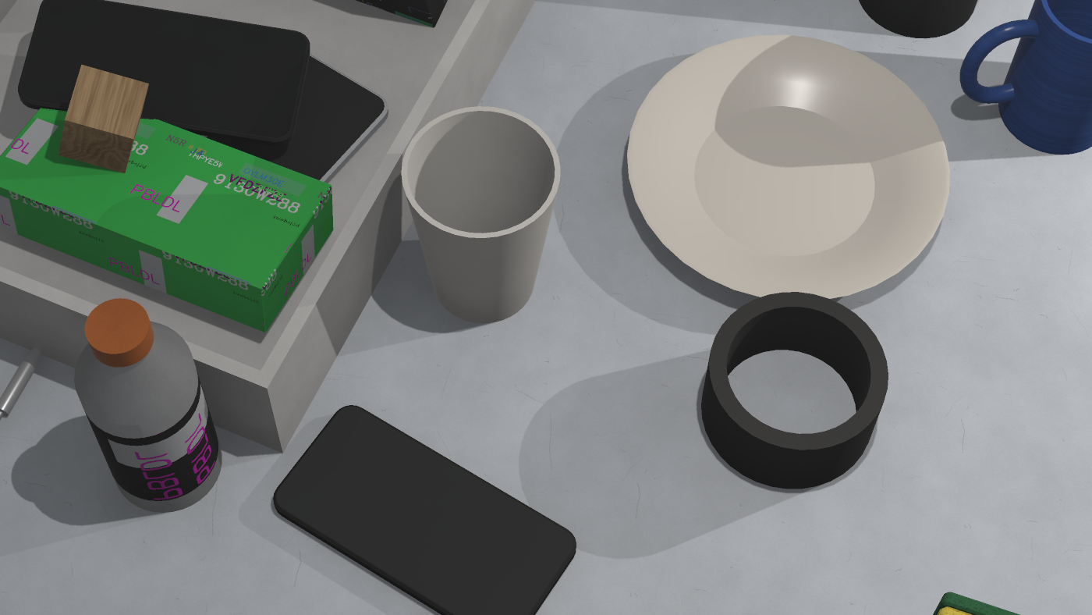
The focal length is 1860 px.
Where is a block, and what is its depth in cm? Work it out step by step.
Location: (103, 119)
Edge pixels: (90, 163), (115, 74)
Size in pixels = sqrt((115 - 90)^2 + (163 - 74)^2) = 92 px
Physical size ≈ 5.1 cm
Depth = focal length * physical size / size in pixels = 1860 * 5.1 / 92 = 103.1 cm
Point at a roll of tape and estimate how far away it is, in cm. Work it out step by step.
Location: (813, 337)
Edge pixels: (761, 483), (823, 296)
Size in pixels = sqrt((823 - 761)^2 + (483 - 296)^2) = 197 px
Physical size ≈ 10.5 cm
Depth = focal length * physical size / size in pixels = 1860 * 10.5 / 197 = 99.1 cm
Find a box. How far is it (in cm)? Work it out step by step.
Location: (171, 215)
Edge pixels: (9, 144), (310, 263)
Size in pixels = sqrt((310 - 9)^2 + (263 - 144)^2) = 324 px
Physical size ≈ 18.0 cm
Depth = focal length * physical size / size in pixels = 1860 * 18.0 / 324 = 103.3 cm
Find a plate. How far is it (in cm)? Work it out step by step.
Location: (788, 167)
Edge pixels: (628, 162), (949, 170)
Size in pixels = sqrt((949 - 628)^2 + (170 - 162)^2) = 321 px
Physical size ≈ 18.6 cm
Depth = focal length * physical size / size in pixels = 1860 * 18.6 / 321 = 107.8 cm
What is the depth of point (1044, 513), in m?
0.993
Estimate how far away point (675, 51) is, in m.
1.145
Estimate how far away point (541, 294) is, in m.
1.056
